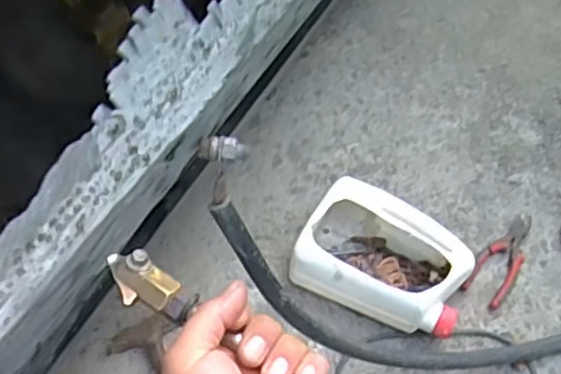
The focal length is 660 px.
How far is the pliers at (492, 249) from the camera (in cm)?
97.3
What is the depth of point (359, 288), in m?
0.871
